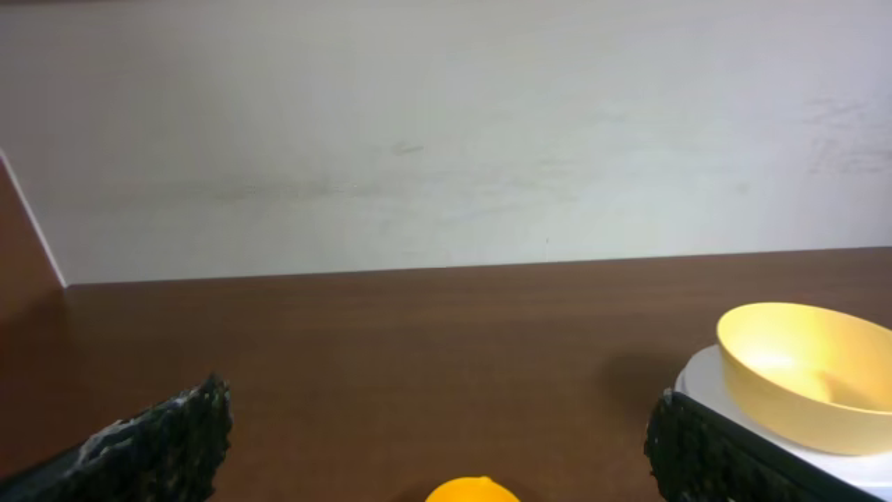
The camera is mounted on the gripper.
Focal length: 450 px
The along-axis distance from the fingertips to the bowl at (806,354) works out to 20 cm.
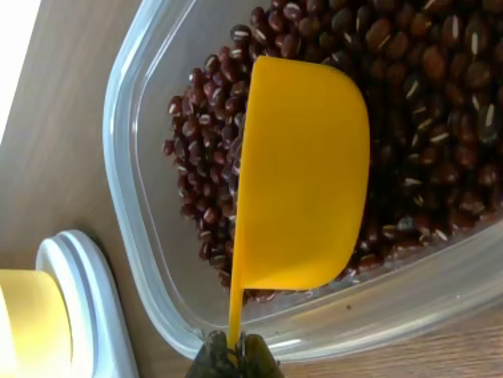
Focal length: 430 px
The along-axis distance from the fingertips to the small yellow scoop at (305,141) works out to 3 cm.
